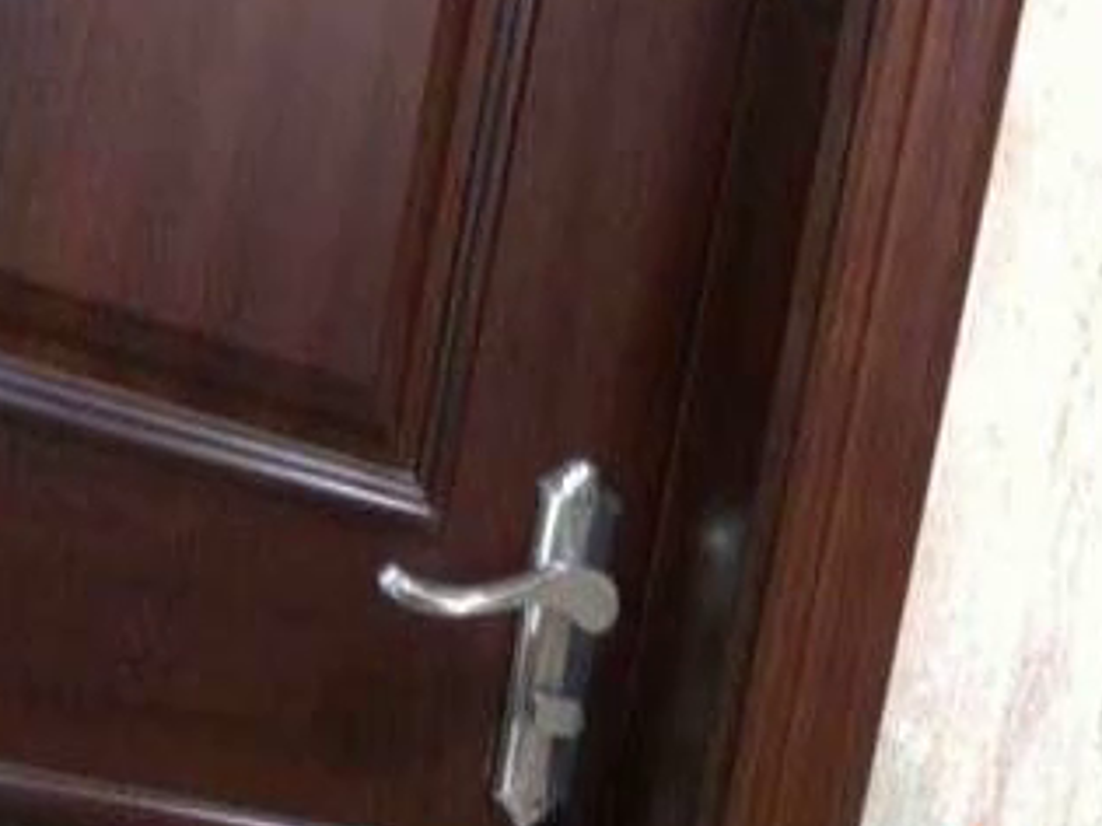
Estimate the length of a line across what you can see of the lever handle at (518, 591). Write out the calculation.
True size: about 11.7 cm
Edge pixels: (379, 579), (616, 601)
Size in the image = sqrt((616 - 379)^2 + (601 - 579)^2) = 238 px
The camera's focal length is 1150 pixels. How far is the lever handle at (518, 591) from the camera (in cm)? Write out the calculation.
Distance = focal length * true size / size in the image = 1150 * 11.7 / 238 = 56.5 cm
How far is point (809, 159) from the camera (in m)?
0.544
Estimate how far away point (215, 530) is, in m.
0.543
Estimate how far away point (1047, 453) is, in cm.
57.0
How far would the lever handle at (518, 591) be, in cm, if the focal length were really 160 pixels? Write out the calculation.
Distance = focal length * true size / size in the image = 160 * 11.7 / 238 = 7.9 cm
